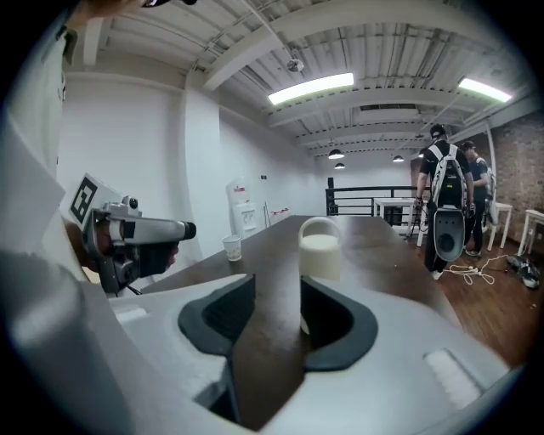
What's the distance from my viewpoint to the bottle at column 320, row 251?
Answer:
15.0 centimeters, roughly.
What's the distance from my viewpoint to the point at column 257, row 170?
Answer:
254.6 centimeters, roughly.
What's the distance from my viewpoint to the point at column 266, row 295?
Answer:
28.4 centimeters, roughly.
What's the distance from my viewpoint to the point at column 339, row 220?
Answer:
92.1 centimeters, roughly.
